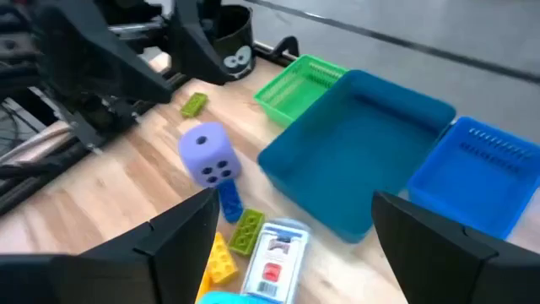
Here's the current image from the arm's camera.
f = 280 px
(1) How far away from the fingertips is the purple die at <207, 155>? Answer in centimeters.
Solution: 32.1
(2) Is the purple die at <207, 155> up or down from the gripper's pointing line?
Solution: down
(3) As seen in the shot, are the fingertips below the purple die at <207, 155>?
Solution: yes
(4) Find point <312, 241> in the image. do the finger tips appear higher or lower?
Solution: higher
